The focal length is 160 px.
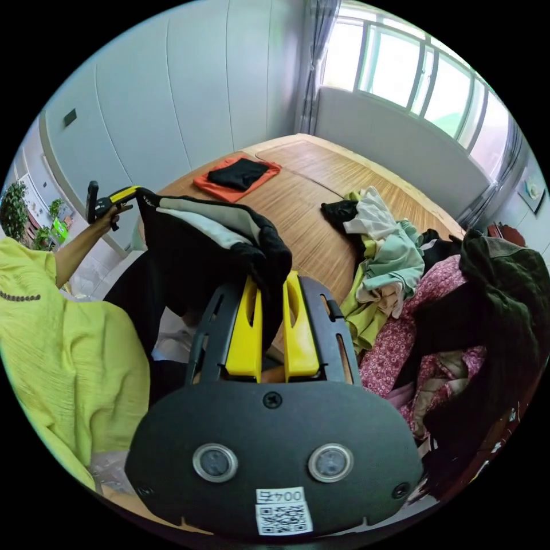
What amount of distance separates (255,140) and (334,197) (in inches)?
65.71

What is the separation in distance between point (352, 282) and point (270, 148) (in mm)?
1174

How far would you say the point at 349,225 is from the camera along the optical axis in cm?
62.0

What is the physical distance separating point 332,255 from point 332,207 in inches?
10.56

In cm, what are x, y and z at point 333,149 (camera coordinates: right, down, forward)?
(53.4, -117.2, 112.1)

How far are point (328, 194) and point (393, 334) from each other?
732mm

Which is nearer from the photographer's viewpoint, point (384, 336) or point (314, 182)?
point (384, 336)

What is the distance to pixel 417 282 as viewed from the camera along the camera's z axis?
0.406 m

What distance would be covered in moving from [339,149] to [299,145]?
1.339 ft

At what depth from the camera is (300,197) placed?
29.10 inches

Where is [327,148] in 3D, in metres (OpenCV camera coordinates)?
(0.484, -1.192, 1.129)

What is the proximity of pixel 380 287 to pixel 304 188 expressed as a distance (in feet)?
2.081

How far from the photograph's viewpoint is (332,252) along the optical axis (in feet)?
1.970

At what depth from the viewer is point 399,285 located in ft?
1.300

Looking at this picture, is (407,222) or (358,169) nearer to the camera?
(407,222)

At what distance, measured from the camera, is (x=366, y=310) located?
44.3cm

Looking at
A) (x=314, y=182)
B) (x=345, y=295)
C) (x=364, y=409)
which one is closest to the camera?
(x=364, y=409)

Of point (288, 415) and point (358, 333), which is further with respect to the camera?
point (358, 333)

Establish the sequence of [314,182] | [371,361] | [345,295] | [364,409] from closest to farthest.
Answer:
1. [364,409]
2. [371,361]
3. [345,295]
4. [314,182]

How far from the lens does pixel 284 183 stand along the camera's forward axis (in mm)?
789

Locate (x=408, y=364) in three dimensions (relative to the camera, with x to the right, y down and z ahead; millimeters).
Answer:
(424, 271, 359)

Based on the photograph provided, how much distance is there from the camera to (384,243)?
499 millimetres

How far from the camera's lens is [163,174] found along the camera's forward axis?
1078 millimetres
